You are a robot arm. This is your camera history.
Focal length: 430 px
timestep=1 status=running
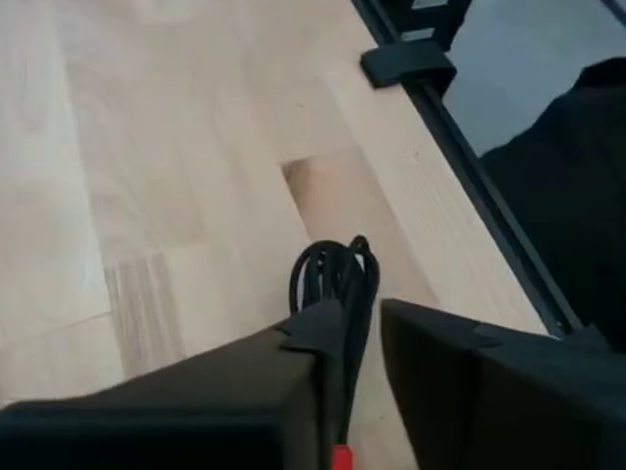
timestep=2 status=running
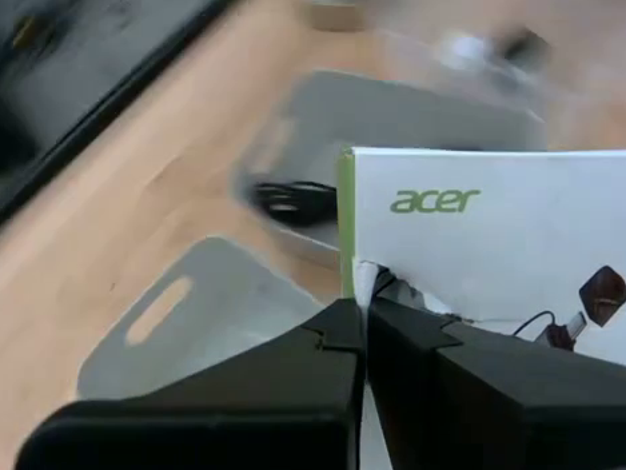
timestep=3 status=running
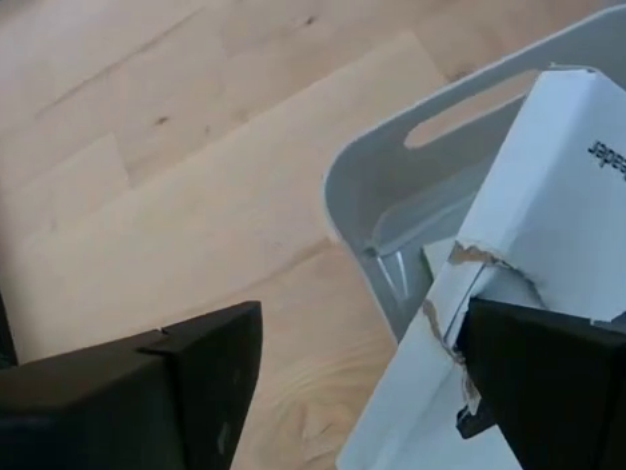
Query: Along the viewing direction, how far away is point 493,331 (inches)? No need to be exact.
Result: 4 inches.
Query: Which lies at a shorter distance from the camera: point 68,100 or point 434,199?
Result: Point 434,199.
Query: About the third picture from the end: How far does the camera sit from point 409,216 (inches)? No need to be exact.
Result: 9 inches.
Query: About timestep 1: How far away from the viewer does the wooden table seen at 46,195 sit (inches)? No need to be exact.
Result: 9 inches.
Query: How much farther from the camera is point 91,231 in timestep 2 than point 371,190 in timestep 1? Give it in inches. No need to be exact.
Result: 7 inches.
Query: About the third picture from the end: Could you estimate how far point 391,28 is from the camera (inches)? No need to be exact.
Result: 12 inches.
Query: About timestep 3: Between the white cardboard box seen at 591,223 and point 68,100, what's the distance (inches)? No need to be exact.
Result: 13 inches.
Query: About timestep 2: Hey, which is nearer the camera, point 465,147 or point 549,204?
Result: Point 549,204.
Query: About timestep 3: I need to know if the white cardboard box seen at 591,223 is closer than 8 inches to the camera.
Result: Yes.
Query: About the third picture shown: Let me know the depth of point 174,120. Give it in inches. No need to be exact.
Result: 11 inches.
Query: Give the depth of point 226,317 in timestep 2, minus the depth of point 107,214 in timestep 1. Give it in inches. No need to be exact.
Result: 5 inches.
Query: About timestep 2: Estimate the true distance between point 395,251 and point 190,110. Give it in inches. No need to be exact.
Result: 17 inches.
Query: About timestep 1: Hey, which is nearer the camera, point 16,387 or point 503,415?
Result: Point 503,415.
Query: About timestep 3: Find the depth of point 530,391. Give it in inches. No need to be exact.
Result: 3 inches.
